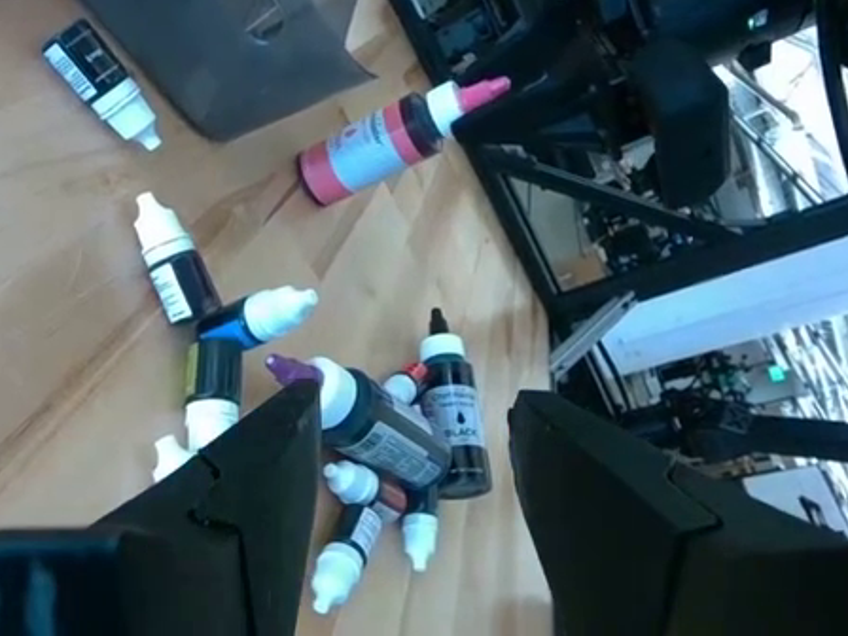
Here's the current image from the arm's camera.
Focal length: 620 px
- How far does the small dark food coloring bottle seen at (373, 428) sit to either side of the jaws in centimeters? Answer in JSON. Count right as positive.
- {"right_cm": -0.7}
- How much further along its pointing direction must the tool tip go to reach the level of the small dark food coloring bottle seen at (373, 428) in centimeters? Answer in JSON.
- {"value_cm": 9.5}
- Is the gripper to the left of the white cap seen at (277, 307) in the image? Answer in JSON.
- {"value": false}
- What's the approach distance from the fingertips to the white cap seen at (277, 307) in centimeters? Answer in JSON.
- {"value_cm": 7.4}
